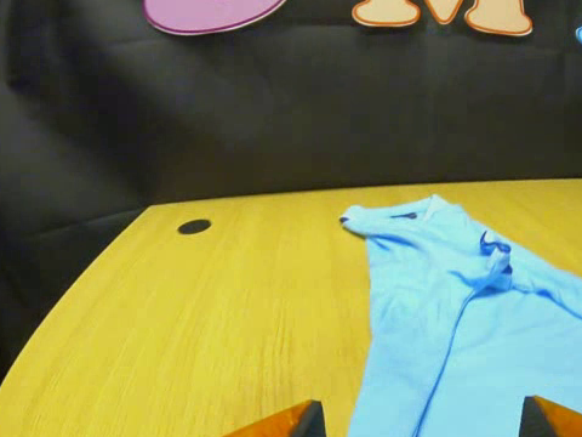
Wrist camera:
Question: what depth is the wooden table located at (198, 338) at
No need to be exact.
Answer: about 0.33 m

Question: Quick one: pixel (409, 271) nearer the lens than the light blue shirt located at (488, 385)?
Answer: no

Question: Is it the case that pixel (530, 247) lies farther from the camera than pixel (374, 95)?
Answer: no

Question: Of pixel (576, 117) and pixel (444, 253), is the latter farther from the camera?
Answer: no

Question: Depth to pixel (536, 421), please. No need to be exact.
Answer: about 0.10 m

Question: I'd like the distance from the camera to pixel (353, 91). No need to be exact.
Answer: about 0.62 m

